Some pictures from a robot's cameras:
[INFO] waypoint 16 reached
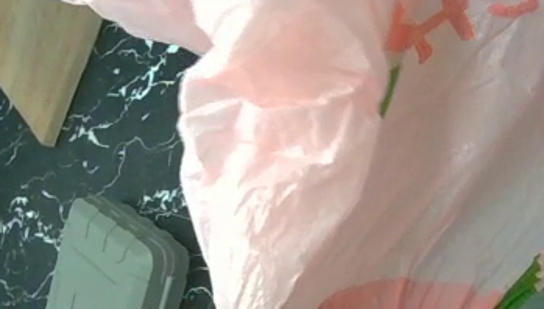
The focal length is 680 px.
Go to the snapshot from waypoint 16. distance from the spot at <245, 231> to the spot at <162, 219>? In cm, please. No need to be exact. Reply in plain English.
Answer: Roughly 43 centimetres.
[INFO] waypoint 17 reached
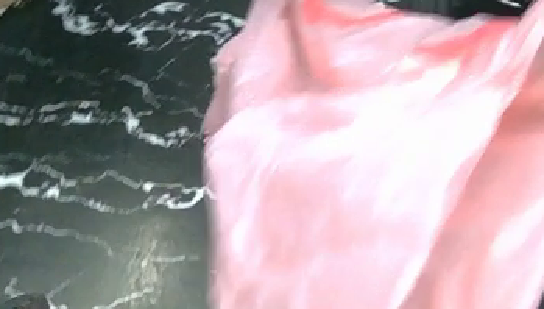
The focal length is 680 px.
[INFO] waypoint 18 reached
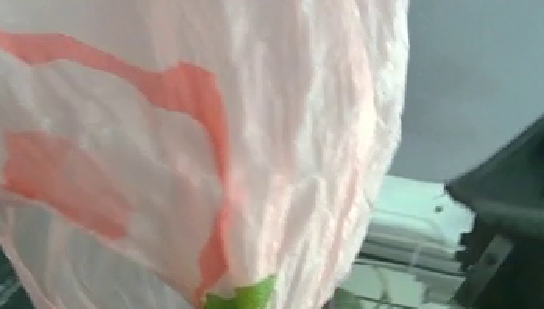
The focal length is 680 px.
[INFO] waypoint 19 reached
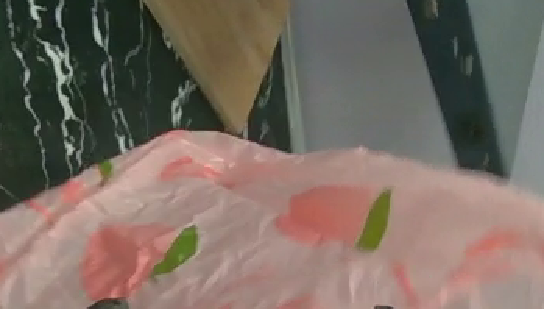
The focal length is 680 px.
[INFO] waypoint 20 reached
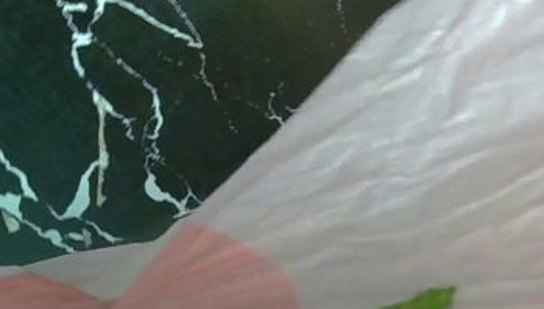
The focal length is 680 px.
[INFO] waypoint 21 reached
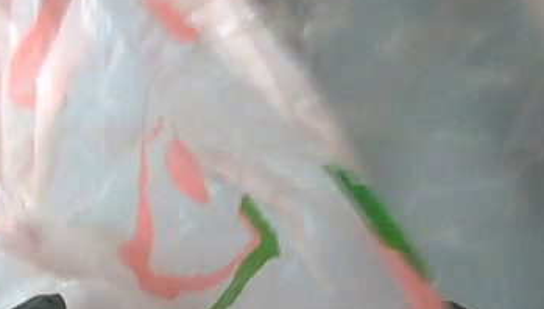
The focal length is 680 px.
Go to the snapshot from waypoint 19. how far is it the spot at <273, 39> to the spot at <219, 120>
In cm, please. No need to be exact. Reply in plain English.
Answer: Around 15 centimetres.
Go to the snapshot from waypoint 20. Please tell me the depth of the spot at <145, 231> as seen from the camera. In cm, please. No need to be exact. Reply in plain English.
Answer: Maybe 22 centimetres.
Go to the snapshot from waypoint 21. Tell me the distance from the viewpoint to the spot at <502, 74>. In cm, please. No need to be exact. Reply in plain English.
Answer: Approximately 27 centimetres.
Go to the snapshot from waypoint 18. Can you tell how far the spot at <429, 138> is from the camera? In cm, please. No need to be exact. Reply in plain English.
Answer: It's roughly 86 centimetres from the lens.
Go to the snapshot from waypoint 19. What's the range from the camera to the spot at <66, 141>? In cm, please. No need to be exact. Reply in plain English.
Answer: The spot at <66, 141> sits about 55 centimetres away.
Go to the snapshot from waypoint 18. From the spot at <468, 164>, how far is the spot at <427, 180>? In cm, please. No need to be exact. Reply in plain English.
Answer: approx 6 centimetres
